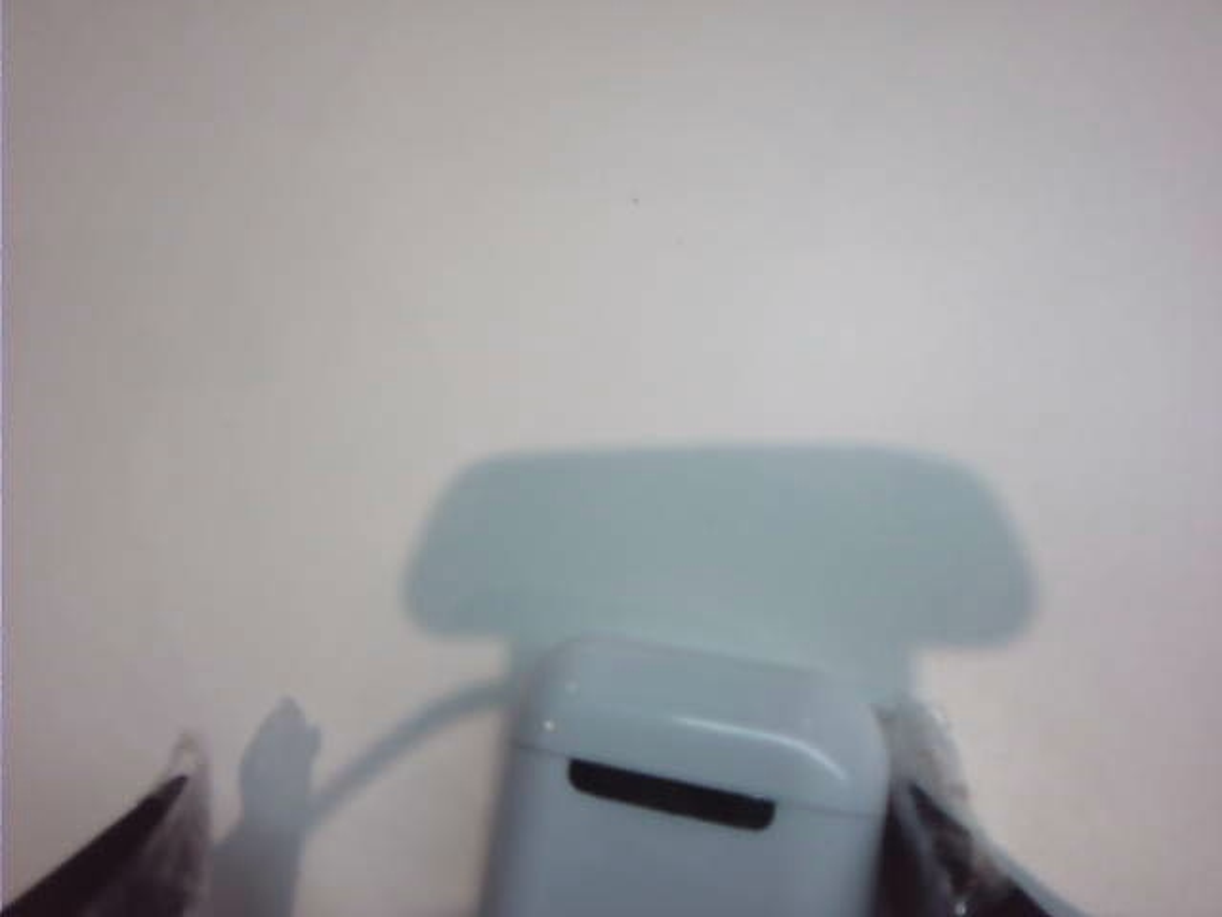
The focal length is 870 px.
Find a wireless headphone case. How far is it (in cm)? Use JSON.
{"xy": [690, 793], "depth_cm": 9.1}
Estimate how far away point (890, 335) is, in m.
0.122
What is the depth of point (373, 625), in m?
0.129
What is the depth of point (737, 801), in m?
0.090
